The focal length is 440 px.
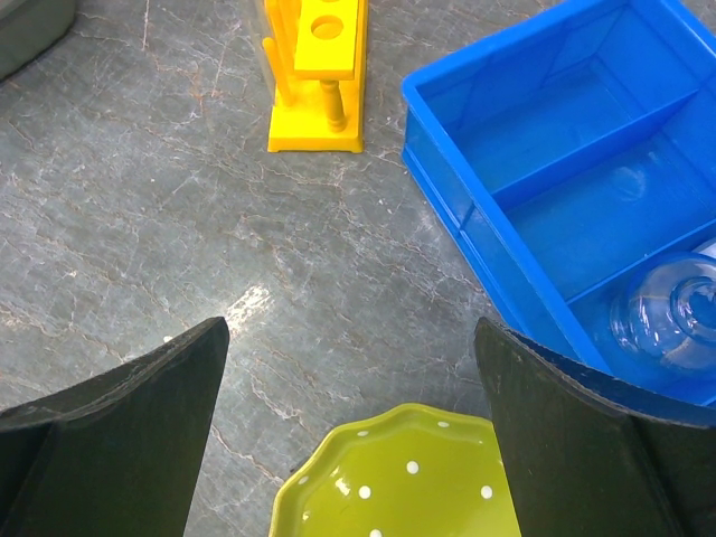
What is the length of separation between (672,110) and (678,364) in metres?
0.184

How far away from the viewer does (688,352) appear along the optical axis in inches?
9.94

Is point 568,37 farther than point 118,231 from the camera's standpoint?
No

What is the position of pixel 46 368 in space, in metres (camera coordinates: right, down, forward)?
(-0.230, 0.074, 0.321)

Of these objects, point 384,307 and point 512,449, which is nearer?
point 512,449

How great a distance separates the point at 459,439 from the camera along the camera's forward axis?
0.286 m

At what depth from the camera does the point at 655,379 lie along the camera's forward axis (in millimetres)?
294

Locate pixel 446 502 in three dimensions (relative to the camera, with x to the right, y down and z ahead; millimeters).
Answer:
(58, 149, 278)

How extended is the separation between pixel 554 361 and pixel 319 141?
29.4cm

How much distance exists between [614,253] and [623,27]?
0.169 m

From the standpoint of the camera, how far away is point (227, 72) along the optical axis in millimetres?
393

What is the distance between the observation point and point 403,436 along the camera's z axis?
288 mm

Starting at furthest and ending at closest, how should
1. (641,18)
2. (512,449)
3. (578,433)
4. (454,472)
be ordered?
(641,18) → (454,472) → (512,449) → (578,433)

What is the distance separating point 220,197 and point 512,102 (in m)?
0.254

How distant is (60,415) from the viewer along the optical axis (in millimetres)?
72

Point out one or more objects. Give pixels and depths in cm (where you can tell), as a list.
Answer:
- clear glass flask (661, 311)
- blue bin (526, 157): 35.4 cm

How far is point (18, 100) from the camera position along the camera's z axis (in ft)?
1.288

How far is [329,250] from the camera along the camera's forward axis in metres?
0.340
